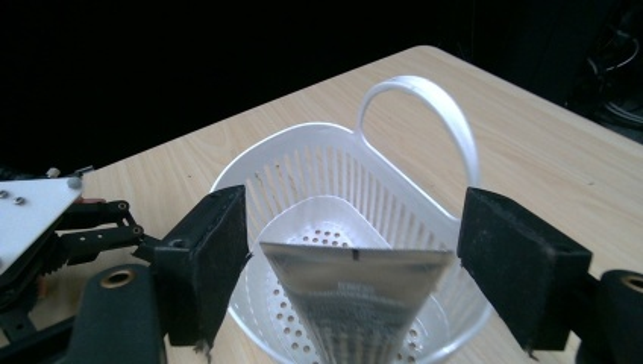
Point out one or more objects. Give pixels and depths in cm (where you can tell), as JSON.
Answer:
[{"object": "silver foil pouch", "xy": [357, 302]}, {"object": "white slotted plastic basket", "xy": [319, 175], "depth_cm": 25.4}]

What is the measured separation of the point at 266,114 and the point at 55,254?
0.864ft

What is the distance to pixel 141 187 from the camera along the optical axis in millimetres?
343

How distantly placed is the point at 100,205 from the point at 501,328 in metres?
0.290

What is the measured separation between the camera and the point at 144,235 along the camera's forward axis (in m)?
0.249

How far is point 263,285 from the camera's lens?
0.784ft

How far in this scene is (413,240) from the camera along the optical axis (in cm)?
20.3

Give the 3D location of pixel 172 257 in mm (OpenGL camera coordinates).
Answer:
(-29, -15, -64)

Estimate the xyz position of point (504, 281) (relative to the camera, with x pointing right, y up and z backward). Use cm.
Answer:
(4.4, -2.4, -7.9)

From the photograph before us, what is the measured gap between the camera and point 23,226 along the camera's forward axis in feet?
0.511

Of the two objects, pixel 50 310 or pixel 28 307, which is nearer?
pixel 28 307

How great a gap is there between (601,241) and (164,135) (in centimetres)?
77.8

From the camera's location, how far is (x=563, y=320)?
0.067 m

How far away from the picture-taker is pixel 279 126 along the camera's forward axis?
39.3cm

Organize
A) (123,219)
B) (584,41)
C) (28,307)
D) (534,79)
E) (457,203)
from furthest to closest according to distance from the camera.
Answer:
(534,79)
(584,41)
(457,203)
(123,219)
(28,307)

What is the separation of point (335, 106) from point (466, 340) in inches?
12.85

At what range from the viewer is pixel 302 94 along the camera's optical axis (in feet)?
1.432

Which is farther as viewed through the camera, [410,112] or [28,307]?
[410,112]
